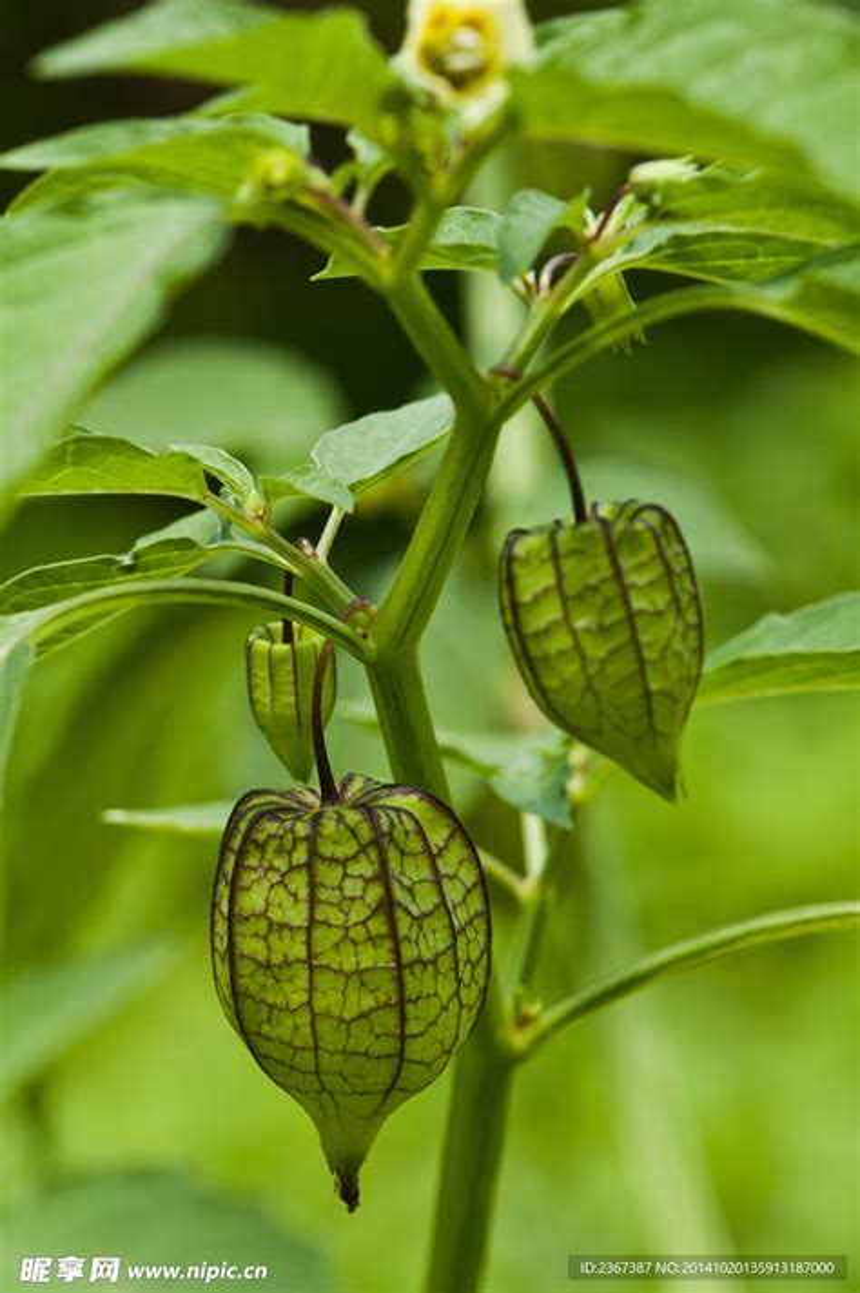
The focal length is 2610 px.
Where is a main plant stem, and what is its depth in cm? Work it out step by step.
Pixel: (483, 1043)
Opposite edges: (407, 651), (478, 1283)
Size in the image = √((478 - 407)² + (1283 - 651)²) = 636 px
Real size ≈ 5.4 cm
Depth = focal length × real size / size in the image = 2610 × 5.4 / 636 = 22.2 cm
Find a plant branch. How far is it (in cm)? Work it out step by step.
Pixel: (634, 325)
Opposite edges: (499, 408), (775, 296)
Size in the image = √((775 - 499)² + (408 - 296)²) = 298 px
Real size ≈ 2.1 cm
Depth = focal length × real size / size in the image = 2610 × 2.1 / 298 = 18.4 cm
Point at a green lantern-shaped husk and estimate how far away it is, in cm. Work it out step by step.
Pixel: (349, 945)
Opposite edges: (349, 608), (354, 1206)
Size in the image = √((354 - 349)² + (1206 - 608)²) = 598 px
Real size ≈ 4.5 cm
Depth = focal length × real size / size in the image = 2610 × 4.5 / 598 = 19.6 cm
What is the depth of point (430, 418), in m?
0.224
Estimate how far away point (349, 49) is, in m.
0.171
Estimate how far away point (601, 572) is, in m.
0.200
